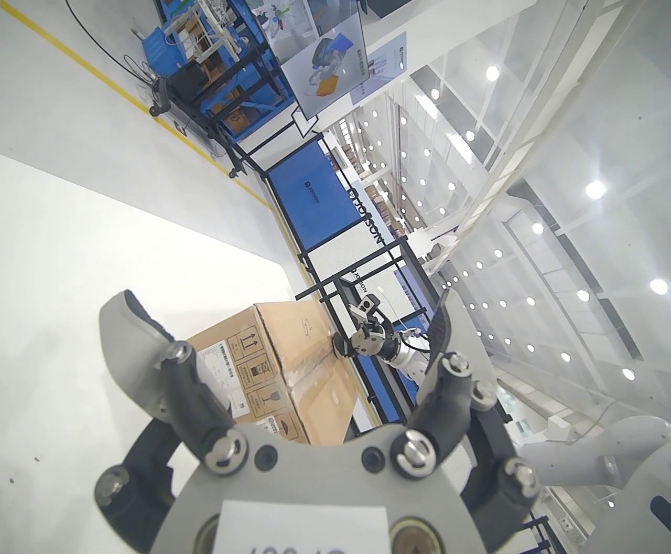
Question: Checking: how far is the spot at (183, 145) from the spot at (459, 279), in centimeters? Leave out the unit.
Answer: 596

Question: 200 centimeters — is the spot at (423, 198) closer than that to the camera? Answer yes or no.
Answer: No

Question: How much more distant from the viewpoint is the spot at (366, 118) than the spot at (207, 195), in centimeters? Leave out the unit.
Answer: 320

